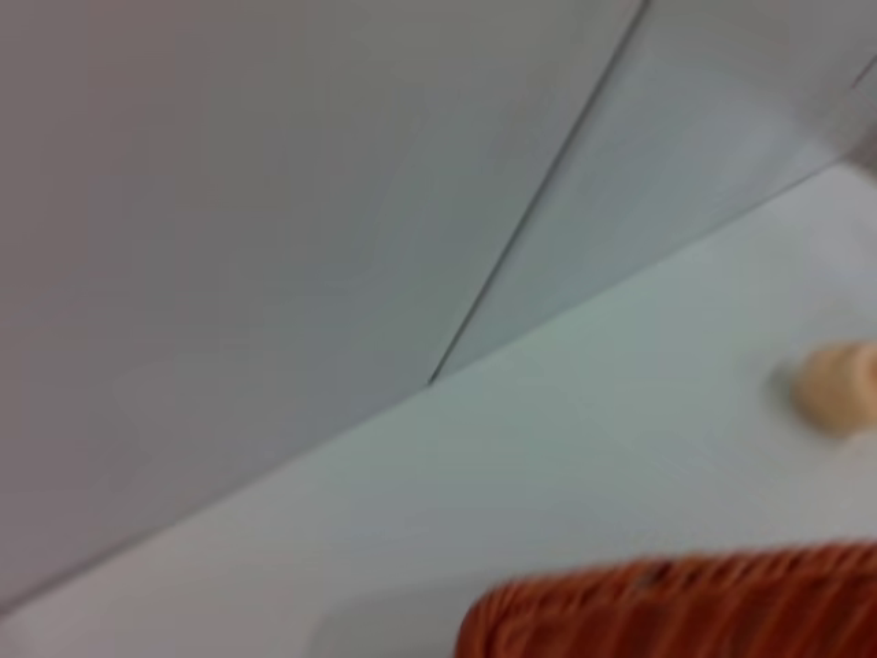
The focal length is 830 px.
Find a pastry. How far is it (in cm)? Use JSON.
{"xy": [836, 388], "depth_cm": 51.7}
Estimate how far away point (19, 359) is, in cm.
21.9
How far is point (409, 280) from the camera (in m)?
0.343
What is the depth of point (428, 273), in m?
0.351
